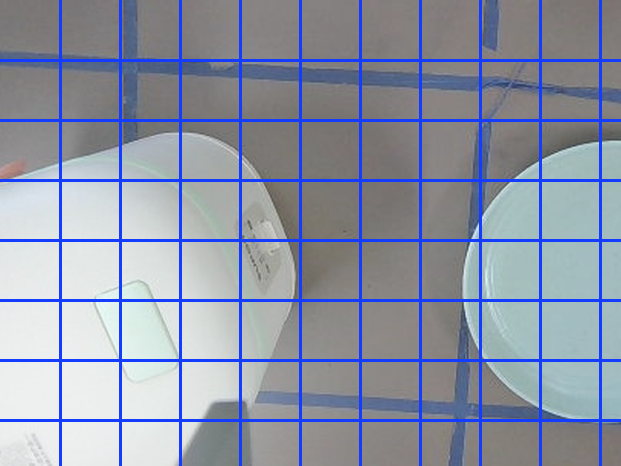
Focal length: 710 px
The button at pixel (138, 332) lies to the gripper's left.
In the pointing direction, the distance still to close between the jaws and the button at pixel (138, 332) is 15.9 cm.
